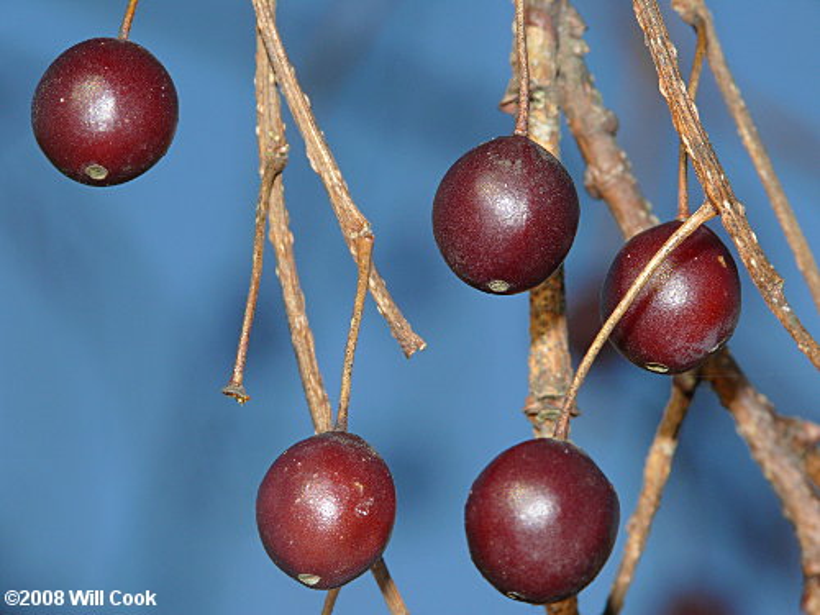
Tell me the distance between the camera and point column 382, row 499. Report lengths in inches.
4.0
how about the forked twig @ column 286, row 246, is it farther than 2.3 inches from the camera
Yes
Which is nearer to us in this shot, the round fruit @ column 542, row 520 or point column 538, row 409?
round fruit @ column 542, row 520
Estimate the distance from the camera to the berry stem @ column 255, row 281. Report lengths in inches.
4.2
